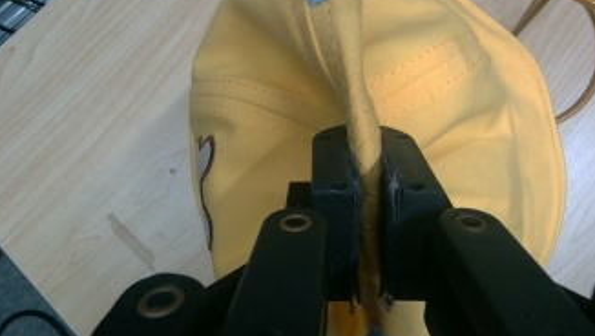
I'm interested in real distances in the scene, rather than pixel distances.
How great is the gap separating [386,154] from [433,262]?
28 millimetres

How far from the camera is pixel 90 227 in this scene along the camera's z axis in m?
0.34

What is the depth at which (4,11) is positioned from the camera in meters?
1.07

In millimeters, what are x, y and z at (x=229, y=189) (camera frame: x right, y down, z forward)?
(-24, 7, 143)

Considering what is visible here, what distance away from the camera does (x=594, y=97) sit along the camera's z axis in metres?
0.31

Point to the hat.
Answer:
(446, 101)

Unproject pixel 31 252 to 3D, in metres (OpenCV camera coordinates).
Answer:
(-0.220, 0.070, 0.345)

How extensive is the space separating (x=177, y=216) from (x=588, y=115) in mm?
349

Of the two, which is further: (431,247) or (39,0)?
(39,0)

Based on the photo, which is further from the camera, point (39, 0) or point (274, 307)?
point (39, 0)

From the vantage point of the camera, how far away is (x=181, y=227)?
0.34 meters

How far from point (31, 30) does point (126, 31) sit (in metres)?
0.09

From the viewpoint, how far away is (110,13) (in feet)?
1.20

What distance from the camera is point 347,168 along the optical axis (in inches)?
3.49

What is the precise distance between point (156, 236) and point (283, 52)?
25.2 centimetres

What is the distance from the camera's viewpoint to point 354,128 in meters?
0.10

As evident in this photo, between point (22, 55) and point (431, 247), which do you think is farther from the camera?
point (22, 55)

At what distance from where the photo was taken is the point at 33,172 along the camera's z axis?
13.92 inches
